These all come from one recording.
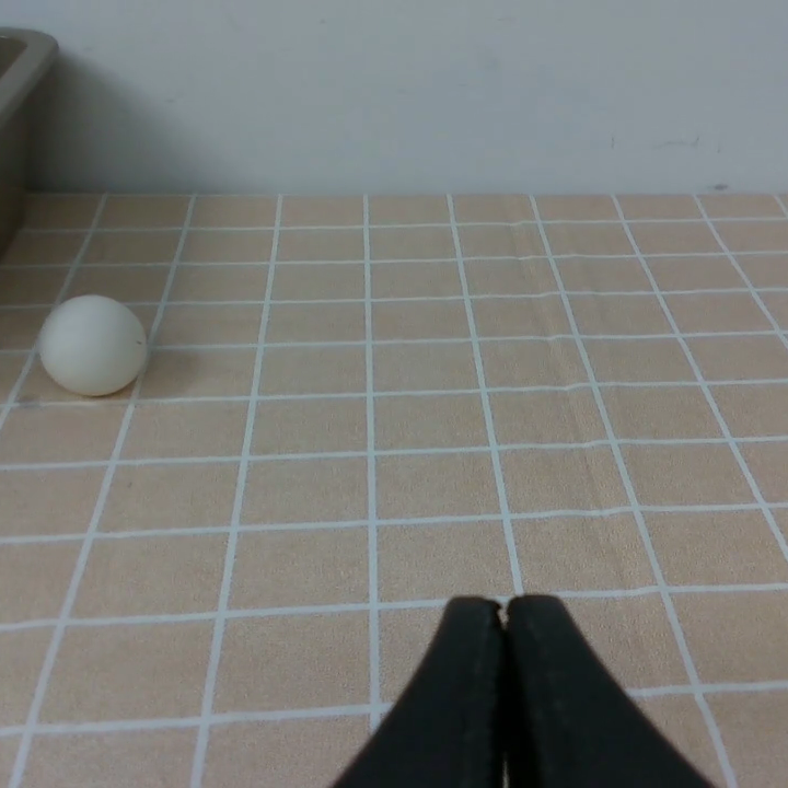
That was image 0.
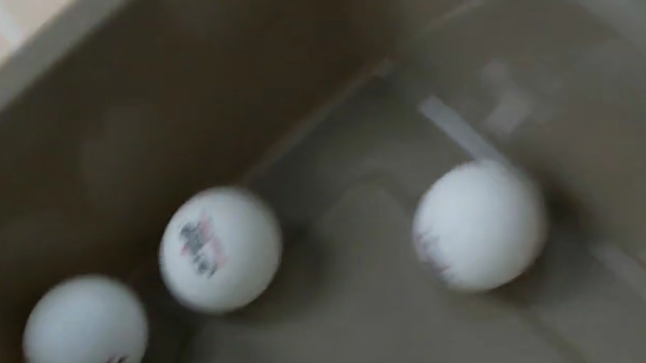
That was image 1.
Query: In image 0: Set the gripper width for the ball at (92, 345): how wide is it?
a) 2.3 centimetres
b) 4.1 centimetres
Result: b)
